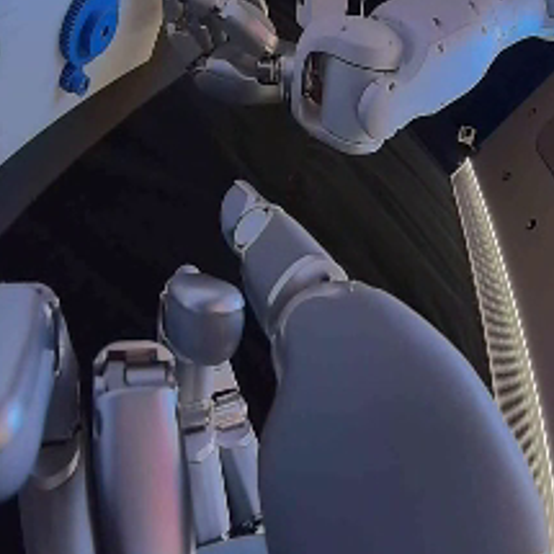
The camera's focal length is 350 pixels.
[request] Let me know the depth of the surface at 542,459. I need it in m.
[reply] About 1.091 m from the camera.
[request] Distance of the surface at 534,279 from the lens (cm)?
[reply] I'd say 158.3 cm.
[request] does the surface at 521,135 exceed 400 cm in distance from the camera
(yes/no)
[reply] no
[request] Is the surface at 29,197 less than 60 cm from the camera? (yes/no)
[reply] yes
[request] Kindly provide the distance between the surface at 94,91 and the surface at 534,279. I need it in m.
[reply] Just about 2.032 m.
